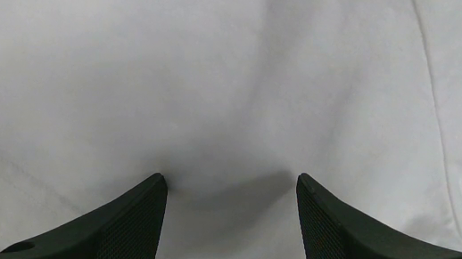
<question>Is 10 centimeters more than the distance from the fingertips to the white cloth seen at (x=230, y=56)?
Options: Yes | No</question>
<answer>Yes</answer>
